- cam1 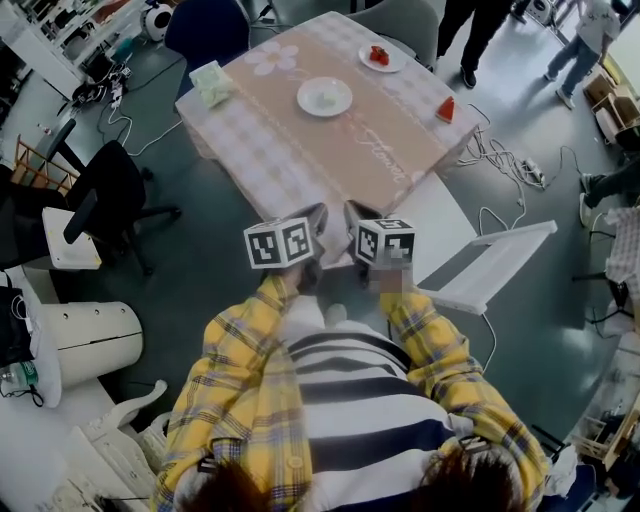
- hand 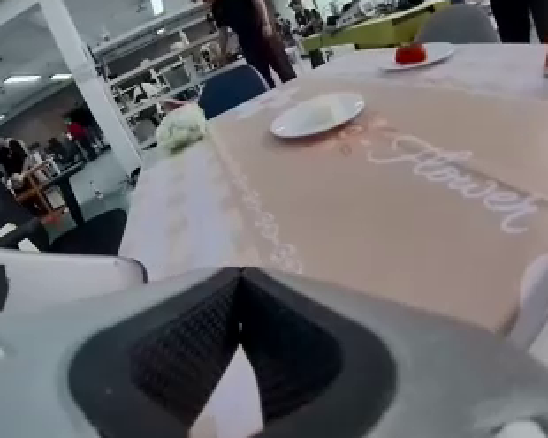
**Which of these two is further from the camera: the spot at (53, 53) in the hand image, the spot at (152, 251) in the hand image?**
The spot at (53, 53) in the hand image

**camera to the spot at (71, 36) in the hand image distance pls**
1.83m

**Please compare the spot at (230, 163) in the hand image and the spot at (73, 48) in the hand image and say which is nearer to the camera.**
The spot at (230, 163) in the hand image

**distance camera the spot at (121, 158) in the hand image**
2.62m

